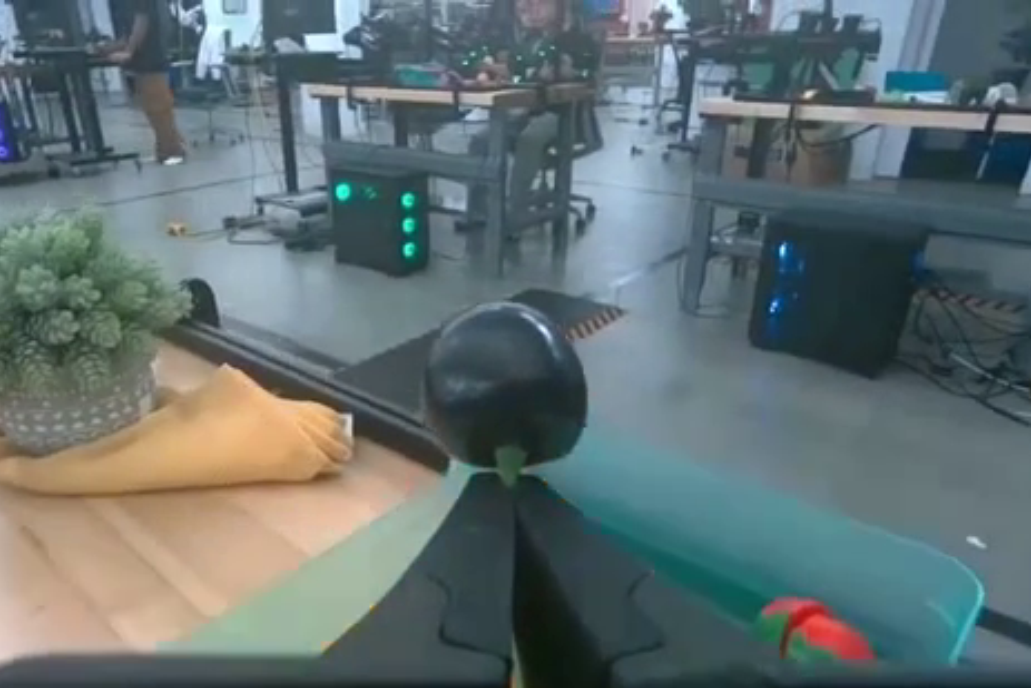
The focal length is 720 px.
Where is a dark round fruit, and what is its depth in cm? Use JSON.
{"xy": [506, 386], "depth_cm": 11.3}
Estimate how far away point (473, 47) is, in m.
3.495
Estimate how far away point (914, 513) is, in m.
1.834
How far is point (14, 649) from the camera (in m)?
0.315
